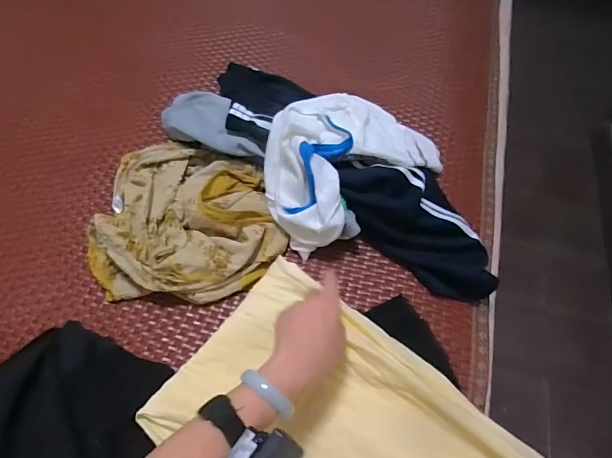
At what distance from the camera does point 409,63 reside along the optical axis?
890mm

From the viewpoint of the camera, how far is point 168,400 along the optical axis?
0.452m

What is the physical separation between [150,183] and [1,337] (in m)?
0.295

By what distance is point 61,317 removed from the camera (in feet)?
1.811

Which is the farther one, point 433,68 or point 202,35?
point 202,35

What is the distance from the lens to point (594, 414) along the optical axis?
3.272 ft

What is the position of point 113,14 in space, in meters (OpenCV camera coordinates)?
(-0.504, -0.564, 1.004)

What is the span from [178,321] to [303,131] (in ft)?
1.093

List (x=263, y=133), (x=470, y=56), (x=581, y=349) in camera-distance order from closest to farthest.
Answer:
(x=263, y=133)
(x=470, y=56)
(x=581, y=349)

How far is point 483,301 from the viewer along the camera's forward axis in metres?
0.584

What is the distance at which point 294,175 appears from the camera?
1.867 ft

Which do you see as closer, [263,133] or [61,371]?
[61,371]

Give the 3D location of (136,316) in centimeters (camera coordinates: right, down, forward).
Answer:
(-24.8, 12.9, 56.1)

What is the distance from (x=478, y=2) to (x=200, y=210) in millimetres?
878

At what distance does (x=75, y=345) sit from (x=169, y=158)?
325mm

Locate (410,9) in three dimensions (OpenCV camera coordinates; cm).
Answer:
(26.4, -55.3, 96.2)

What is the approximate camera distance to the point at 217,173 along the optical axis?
63.2cm

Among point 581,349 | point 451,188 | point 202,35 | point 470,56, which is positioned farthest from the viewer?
point 581,349

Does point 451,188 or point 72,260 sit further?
point 451,188

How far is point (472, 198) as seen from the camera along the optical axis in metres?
0.680

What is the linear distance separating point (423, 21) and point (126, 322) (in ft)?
3.051

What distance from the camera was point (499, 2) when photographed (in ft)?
3.472

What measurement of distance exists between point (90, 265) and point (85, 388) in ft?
0.660
